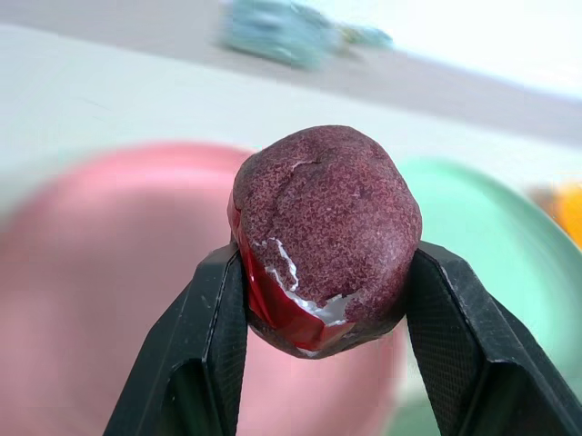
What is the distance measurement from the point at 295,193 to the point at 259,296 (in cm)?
2.5

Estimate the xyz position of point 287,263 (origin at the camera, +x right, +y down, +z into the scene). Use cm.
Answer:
(-0.1, 1.0, 7.9)

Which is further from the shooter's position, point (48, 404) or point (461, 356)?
point (48, 404)

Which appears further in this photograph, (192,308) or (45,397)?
(45,397)

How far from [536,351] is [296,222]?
5.1 cm

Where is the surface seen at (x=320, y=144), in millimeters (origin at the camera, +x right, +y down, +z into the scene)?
(8, -20, 95)

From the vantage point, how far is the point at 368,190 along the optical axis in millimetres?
86

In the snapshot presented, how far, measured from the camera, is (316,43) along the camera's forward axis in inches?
16.71

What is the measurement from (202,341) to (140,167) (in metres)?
0.172

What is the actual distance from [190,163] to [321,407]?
0.157 meters

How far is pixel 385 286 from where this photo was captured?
8.0 centimetres

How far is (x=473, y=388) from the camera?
0.208 feet

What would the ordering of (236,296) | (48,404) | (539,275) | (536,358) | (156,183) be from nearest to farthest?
(536,358) → (236,296) → (48,404) → (156,183) → (539,275)

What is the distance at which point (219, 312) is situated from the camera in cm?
6.8

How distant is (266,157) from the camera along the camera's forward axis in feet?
0.309

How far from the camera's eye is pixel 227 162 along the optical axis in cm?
23.6

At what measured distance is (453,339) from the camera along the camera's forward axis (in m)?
0.068

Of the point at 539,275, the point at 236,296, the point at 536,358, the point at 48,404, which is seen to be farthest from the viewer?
the point at 539,275

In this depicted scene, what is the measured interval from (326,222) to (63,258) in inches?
5.75

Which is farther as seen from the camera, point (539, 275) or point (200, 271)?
point (539, 275)

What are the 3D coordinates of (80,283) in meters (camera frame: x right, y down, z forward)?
(-0.098, 0.030, 0.166)

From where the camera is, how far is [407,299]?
0.290 feet

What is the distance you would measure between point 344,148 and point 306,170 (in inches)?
0.50
